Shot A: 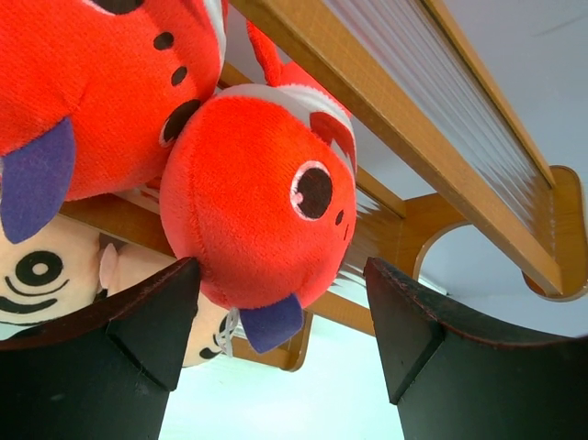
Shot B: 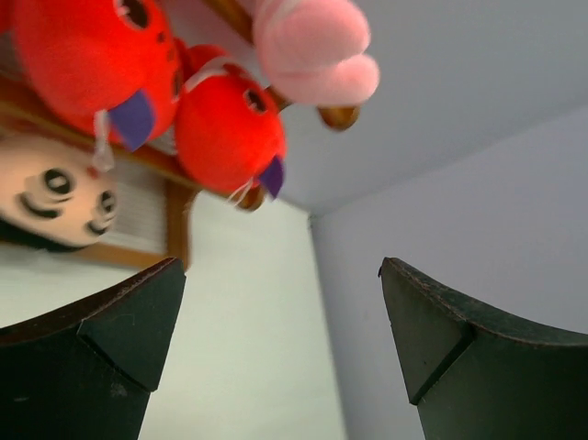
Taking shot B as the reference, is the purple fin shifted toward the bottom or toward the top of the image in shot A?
Toward the bottom.

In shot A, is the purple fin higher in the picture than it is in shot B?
No.

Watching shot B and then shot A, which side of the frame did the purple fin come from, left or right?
Left.

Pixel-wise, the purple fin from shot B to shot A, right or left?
Right.

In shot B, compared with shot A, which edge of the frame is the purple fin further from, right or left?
Right.

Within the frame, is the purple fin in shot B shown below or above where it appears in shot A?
Above.

